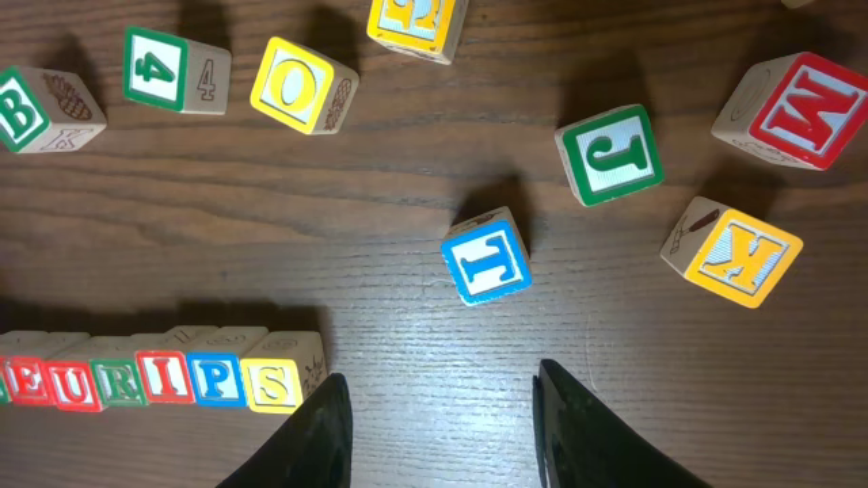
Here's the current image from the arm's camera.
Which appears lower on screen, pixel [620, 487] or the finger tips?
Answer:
pixel [620, 487]
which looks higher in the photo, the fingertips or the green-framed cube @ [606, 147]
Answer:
the green-framed cube @ [606, 147]
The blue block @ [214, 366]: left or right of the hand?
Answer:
left
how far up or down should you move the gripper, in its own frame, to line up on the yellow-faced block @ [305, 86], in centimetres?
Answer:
up by 6cm
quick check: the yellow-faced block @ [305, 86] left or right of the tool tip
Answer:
left
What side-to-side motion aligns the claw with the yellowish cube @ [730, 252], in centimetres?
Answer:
right by 11cm
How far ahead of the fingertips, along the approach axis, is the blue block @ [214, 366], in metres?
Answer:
0.10m
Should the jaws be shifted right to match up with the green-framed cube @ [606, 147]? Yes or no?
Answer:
yes
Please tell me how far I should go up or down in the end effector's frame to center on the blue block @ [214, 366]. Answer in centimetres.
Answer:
down by 7cm
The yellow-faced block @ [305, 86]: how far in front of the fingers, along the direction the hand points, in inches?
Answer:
4in
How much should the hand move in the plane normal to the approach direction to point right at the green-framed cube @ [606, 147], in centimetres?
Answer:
right by 6cm; up by 4cm
